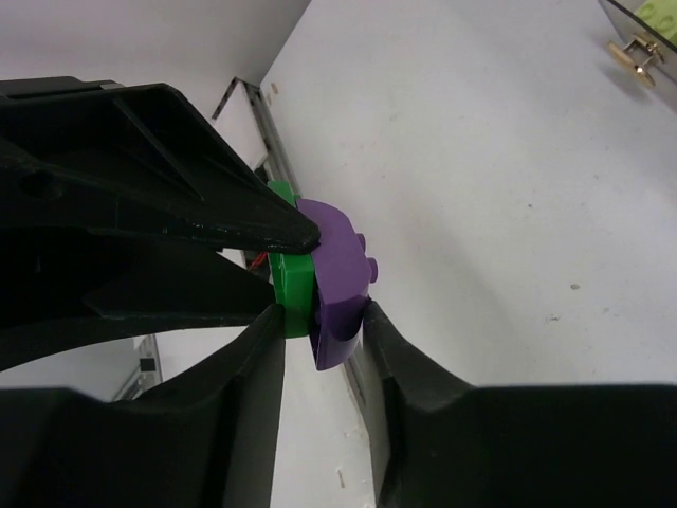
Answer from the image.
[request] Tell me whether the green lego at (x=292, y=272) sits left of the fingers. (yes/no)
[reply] yes
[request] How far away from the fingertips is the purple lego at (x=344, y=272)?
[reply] The straight-line distance between the gripper tips and the purple lego at (x=344, y=272) is 1.9 centimetres.
